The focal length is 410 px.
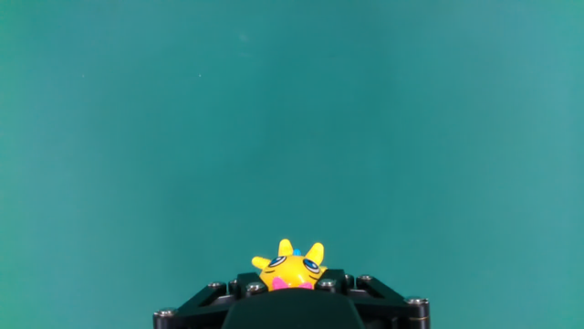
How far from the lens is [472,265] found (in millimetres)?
430

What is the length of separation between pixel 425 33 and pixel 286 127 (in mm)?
181

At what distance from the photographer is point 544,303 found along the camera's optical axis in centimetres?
42.4

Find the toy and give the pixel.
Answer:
[289, 269]

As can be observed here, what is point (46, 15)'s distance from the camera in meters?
0.47

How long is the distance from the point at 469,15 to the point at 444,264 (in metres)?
0.27

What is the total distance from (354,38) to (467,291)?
292 millimetres

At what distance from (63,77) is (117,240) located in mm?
192

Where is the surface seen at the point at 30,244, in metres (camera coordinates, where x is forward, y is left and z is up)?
(0.452, 0.290, -0.081)

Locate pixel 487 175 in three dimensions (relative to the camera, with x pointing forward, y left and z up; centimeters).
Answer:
(43.4, -20.2, -0.6)

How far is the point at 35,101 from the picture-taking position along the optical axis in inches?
18.13

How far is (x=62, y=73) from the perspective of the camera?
461 mm

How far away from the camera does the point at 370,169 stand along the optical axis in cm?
44.0

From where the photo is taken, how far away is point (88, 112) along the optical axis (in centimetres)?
45.7

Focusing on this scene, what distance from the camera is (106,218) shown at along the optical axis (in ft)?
1.48
